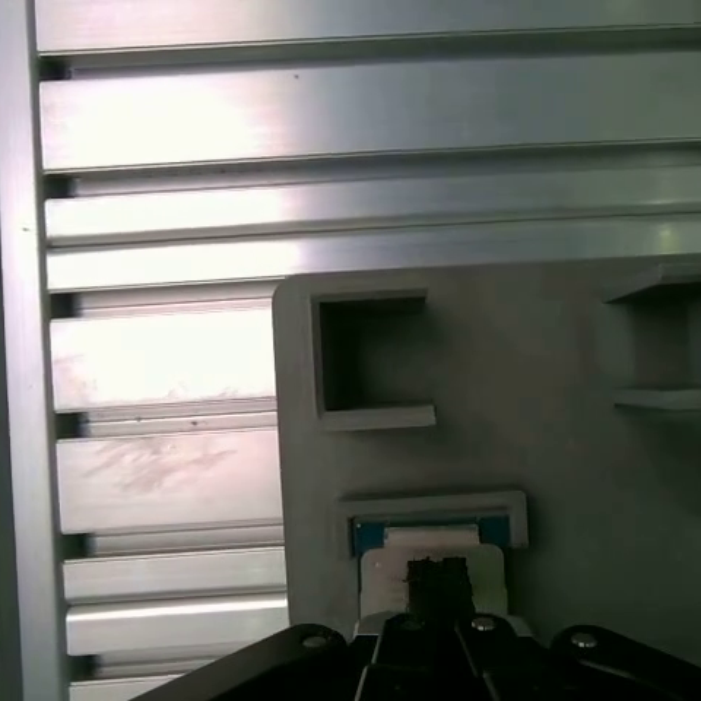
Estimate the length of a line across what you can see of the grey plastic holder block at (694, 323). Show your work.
Real size ≈ 3.8 cm
Opposite edges: (691, 263), (699, 407)
Size in the image = √((699 - 691)² + (407 - 263)²) = 144 px
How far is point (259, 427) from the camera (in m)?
0.192
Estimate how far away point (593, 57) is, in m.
0.197
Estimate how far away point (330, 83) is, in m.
0.194
